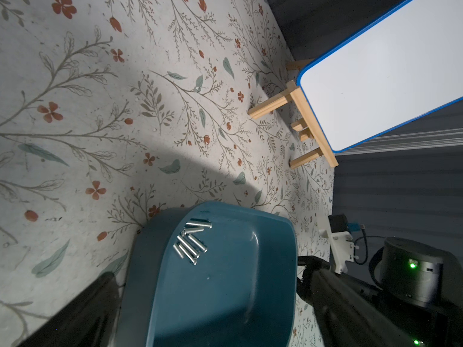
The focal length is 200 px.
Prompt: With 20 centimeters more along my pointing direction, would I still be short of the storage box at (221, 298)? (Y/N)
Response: N

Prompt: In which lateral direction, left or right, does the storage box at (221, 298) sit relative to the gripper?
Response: Right

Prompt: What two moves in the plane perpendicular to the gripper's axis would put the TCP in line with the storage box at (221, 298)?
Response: Right by 1.2 centimeters / down by 17.8 centimeters

